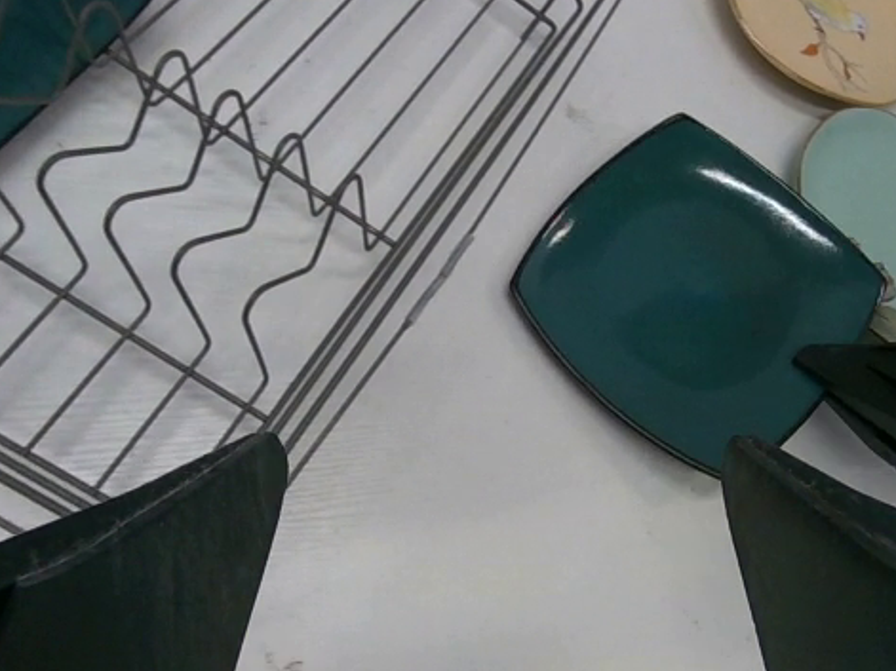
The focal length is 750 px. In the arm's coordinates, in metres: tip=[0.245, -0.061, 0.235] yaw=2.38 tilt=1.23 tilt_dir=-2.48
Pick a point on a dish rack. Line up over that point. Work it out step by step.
Dish rack: pixel (217, 181)
Going straight down, the gripper lands at: (333, 539)
Error right in the picture ≈ -0.073 m
Error up in the picture ≈ 0.172 m
Picture right, in the arm's axes = (cos(yaw), sin(yaw)) = (cos(2.38), sin(2.38)) = (-0.724, 0.690)
Picture up, in the arm's axes = (-sin(yaw), cos(yaw)) = (-0.690, -0.724)
Move = error right × picture right + error up × picture up = -0.073 × (-0.724, 0.690) + 0.172 × (-0.690, -0.724) = (-0.066, -0.175) m
Goal = tip + move = (0.245, -0.061) + (-0.066, -0.175) = (0.179, -0.236) m
Distance to move = √((-0.066)² + (-0.175)²) = 0.187 m
Lined up already (within 0.02 m)? 0.187 ≥ 0.02, so no
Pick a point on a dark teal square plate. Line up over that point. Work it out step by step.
Dark teal square plate: pixel (691, 286)
Going straight down, the gripper lands at: (333, 539)
Error right in the picture ≈ 0.185 m
Error up in the picture ≈ 0.147 m
Picture right, in the arm's axes = (cos(yaw), sin(yaw)) = (cos(2.38), sin(2.38)) = (-0.724, 0.690)
Picture up, in the arm's axes = (-sin(yaw), cos(yaw)) = (-0.690, -0.724)
Move = error right × picture right + error up × picture up = 0.185 × (-0.724, 0.690) + 0.147 × (-0.690, -0.724) = (-0.235, 0.021) m
Goal = tip + move = (0.245, -0.061) + (-0.235, 0.021) = (0.010, -0.040) m
Distance to move = √((-0.235)² + 0.021²) = 0.236 m
Lined up already (within 0.02 m)? 0.236 ≥ 0.02, so no
